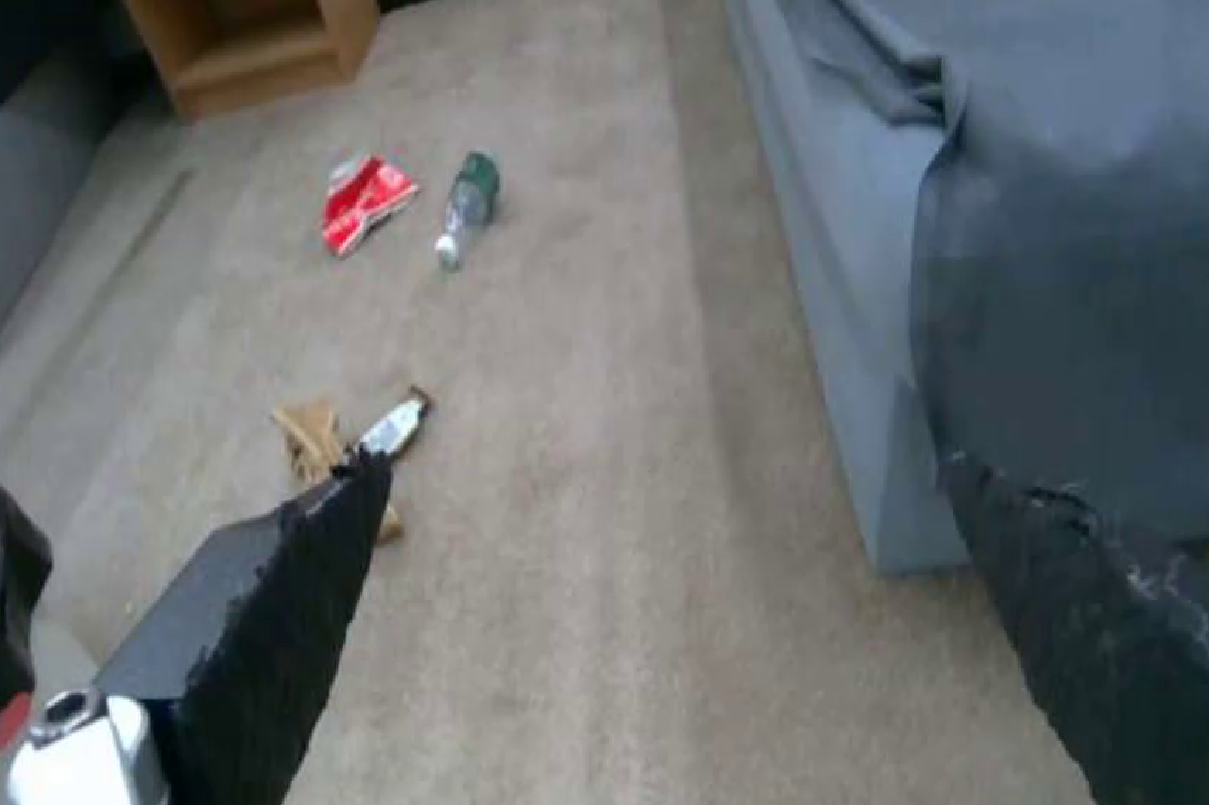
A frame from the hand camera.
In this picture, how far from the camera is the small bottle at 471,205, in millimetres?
996 mm
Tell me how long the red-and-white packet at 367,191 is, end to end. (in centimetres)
14.8 cm
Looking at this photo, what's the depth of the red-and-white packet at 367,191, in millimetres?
1112 mm
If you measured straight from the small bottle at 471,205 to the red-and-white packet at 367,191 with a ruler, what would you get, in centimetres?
23.0 cm
